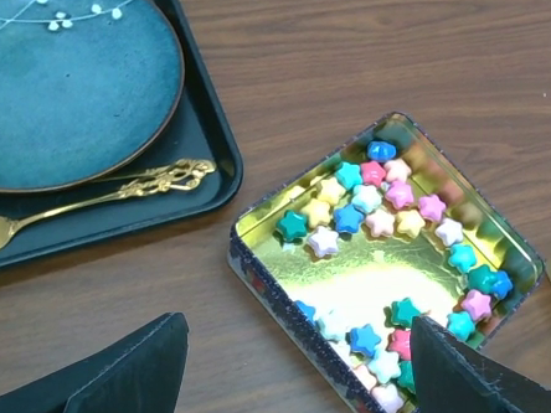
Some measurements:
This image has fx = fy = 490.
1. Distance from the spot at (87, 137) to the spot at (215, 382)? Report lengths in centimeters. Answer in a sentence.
The Euclidean distance from the spot at (215, 382) to the spot at (87, 137) measures 20.2 cm.
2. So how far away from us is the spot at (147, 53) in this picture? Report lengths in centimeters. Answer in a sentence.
From where the picture was taken, the spot at (147, 53) is about 40.7 cm away.
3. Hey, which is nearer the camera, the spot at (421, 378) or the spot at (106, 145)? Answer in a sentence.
Between the spot at (421, 378) and the spot at (106, 145), the one closer to the camera is the spot at (421, 378).
